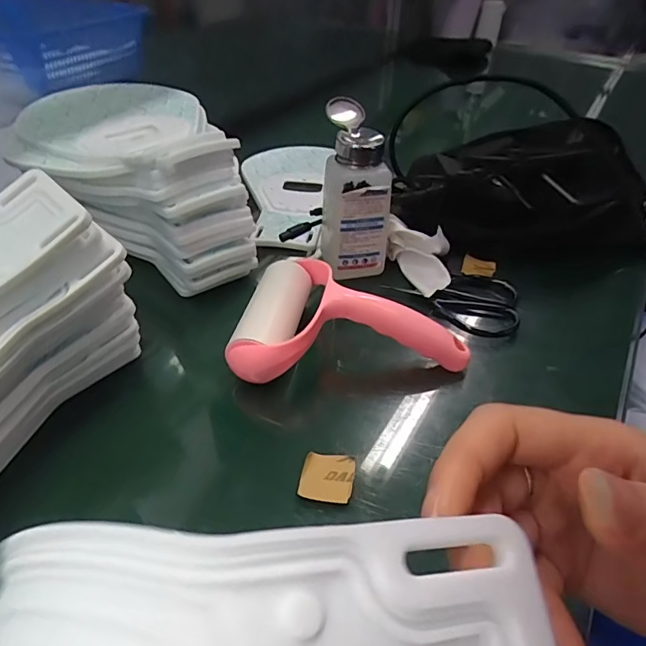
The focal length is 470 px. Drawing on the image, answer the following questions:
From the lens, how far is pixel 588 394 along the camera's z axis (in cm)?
35.7

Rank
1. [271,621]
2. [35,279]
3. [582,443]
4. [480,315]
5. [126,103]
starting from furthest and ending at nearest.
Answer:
[126,103] → [480,315] → [35,279] → [582,443] → [271,621]

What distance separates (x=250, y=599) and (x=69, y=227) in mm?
238

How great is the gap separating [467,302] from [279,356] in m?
0.192

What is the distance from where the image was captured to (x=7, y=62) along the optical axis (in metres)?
0.694

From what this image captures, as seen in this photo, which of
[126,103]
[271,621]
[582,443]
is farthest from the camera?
[126,103]

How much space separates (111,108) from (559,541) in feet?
1.742

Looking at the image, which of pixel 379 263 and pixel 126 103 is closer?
pixel 379 263

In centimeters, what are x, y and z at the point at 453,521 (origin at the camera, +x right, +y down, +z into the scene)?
(3.0, 4.5, 10.7)

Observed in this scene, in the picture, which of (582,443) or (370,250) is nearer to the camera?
(582,443)

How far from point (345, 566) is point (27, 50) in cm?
87.7

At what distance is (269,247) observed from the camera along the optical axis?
1.587 feet

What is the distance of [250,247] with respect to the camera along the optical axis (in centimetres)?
42.4

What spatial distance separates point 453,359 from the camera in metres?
0.358

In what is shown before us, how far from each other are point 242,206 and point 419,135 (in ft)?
3.562

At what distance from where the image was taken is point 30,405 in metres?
0.299

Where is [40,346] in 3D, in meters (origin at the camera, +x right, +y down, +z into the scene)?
(-0.167, 0.014, 0.278)

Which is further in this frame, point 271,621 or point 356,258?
point 356,258

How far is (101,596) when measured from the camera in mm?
90

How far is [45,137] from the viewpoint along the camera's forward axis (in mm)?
428

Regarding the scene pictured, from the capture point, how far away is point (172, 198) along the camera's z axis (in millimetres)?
355

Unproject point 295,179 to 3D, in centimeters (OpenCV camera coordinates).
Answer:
(-3.4, -18.3, 59.8)

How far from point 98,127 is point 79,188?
0.082 meters
